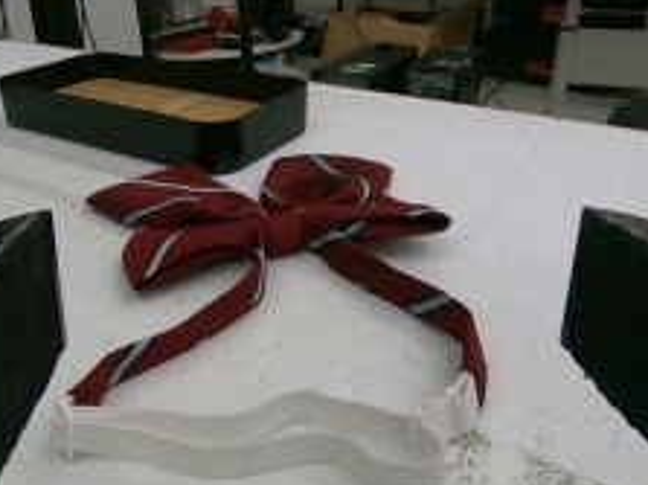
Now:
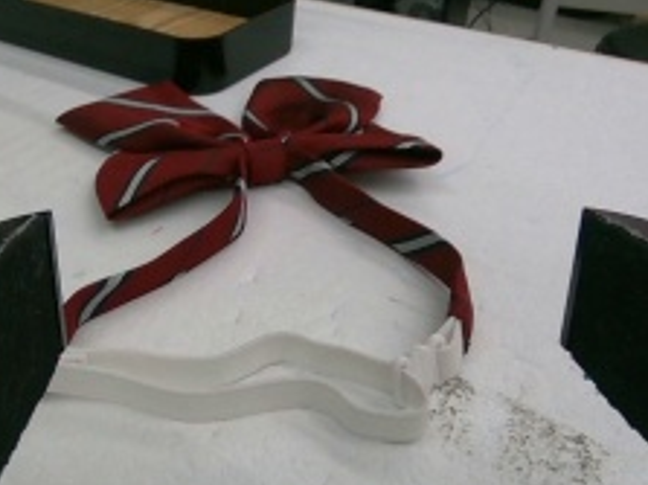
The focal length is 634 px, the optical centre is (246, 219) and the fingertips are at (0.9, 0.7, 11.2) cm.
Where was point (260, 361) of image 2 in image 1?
[281, 419]
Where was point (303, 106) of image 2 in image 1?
[317, 180]
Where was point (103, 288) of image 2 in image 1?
[131, 352]
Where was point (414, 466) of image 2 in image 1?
out of view
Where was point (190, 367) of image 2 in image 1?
[214, 425]
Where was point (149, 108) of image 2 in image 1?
[172, 188]
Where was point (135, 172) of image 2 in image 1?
[159, 246]
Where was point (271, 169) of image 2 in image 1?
[288, 240]
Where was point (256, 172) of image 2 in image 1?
[273, 242]
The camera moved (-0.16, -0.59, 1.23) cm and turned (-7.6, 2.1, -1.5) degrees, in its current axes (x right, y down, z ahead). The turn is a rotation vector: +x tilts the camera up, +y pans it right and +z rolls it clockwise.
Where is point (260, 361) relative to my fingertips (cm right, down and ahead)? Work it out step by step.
In image 1: (281, 419)
Lens distortion: small
Without the rotation = (281, 419) rotated by (7.6, -2.1, 1.5) degrees = (253, 330)
Parallax in y = 330 - 361 = -31 px
Pixels from centre = 330 - 219 = 111 px
Depth = (focal length * move down - pixels from centre * move ahead) / parallax = (634 * (-0.59) - 111 * 1.23) / (-31) = (-374.06 - 136.53) / (-31) = -510.59 / (-31) = 16.5 cm
Right of the camera = (x - centre x) * depth / focal length = (260 - 246) * 16.5 / 634 = 0.4 cm
Down from the camera = (y - centre y) * depth / focal length = (361 - 219) * 16.5 / 634 = 3.7 cm
From the fingertips = (right, down, depth) - fingertips = (0.4, 3.7, 16.5) - (0.9, 0.7, 11.2) = (-0.5, 3.0, 5.3) cm
Between the fingers? no
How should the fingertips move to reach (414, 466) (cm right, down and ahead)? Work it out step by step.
In image 1: out of view, so can't triangulate
Depth by eye ~ 14.7 cm
Right of the camera = (x - centre x) * depth / focal length = (414 - 246) * 14.7 / 634 = 3.9 cm
Down from the camera = (y - centre y) * depth / focal length = (466 - 219) * 14.7 / 634 = 5.7 cm
From the fingertips = (right, down, depth) - fingertips = (3.9, 5.7, 14.7) - (0.9, 0.7, 11.2) = (3.0, 5.0, 3.5) cm
Between the fingers? no
